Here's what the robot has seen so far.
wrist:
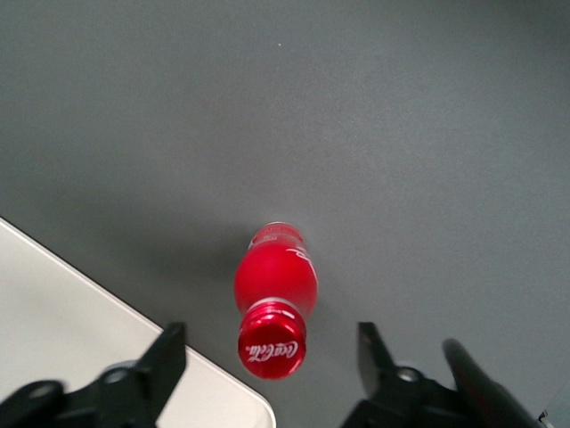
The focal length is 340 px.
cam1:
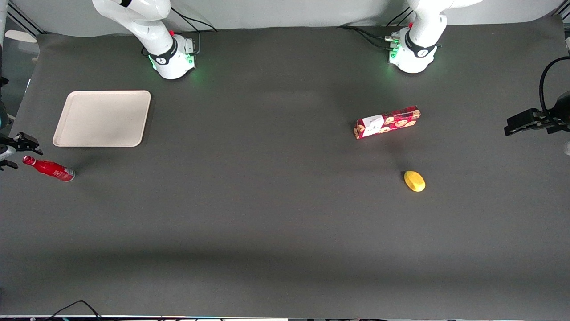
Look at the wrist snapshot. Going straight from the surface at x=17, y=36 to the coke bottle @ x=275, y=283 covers 11.8 inches.
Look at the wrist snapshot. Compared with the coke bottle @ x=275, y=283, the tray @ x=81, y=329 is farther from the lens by 5.5 inches.
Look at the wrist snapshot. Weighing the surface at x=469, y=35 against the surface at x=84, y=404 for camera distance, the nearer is the surface at x=84, y=404.
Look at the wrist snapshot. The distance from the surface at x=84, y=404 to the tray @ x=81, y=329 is 10.0 inches.
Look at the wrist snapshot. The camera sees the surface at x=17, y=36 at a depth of 10.9 inches.
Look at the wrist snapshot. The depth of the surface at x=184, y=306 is 12.0 inches.
